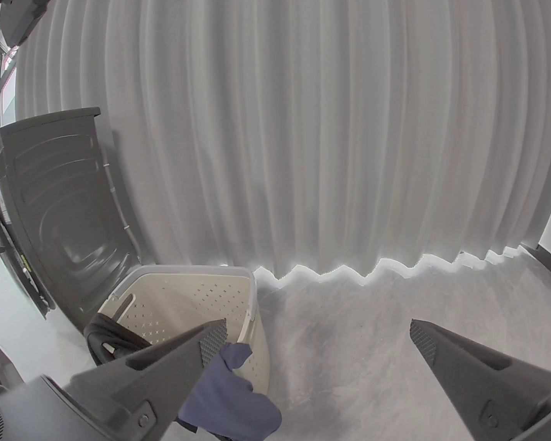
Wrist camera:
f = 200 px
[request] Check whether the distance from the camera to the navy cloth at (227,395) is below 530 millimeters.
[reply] yes
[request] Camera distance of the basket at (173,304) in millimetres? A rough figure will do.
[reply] 579 millimeters
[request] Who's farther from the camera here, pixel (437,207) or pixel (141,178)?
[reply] pixel (141,178)
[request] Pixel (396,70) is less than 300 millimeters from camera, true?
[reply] no
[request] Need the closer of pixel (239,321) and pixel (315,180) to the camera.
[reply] pixel (239,321)
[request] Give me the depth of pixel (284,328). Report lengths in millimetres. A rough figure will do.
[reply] 683 millimeters
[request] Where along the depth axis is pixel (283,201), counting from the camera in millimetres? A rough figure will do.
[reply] 741 millimeters
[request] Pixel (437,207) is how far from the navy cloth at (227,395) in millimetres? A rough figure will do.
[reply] 905 millimeters
